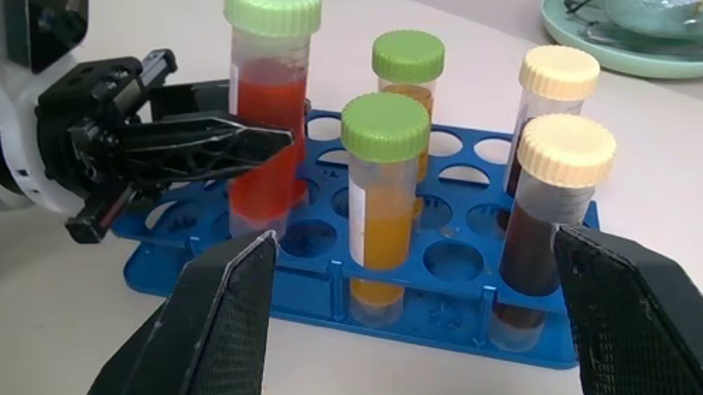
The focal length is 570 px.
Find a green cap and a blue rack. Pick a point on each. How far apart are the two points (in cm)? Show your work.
Green cap: pixel (384, 125), depth ≈ 21.6 cm
Blue rack: pixel (451, 281), depth ≈ 26.3 cm
Gap across the image ≈ 7.3 cm
Depth gap = 26.3 − 21.6 = 4.7 cm
Total distance = √(gap across the image² + depth gap²) = √(7.3² + 4.7²) = 8.7 cm
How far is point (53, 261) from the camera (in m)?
0.30
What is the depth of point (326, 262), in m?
0.26
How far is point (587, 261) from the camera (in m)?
0.09
